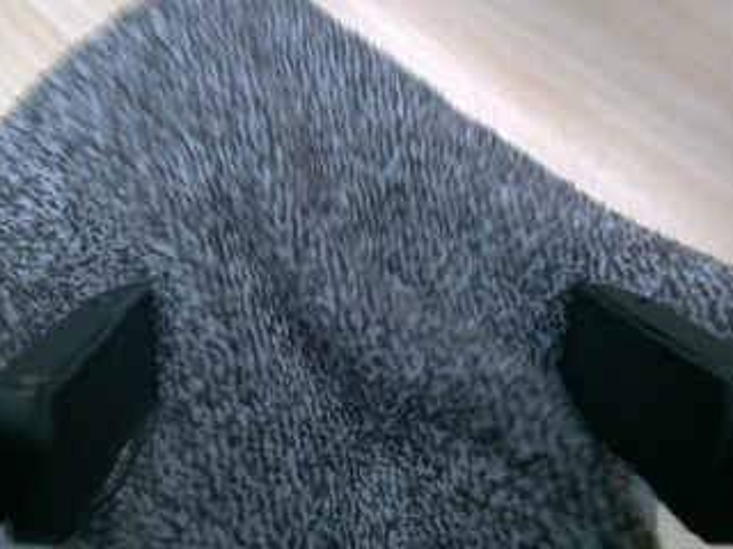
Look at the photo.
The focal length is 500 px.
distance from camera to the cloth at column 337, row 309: 0.094m
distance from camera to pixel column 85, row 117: 0.106m
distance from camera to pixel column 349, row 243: 0.101m
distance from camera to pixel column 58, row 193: 0.099m
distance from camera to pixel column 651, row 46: 0.143m
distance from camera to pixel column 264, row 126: 0.107m
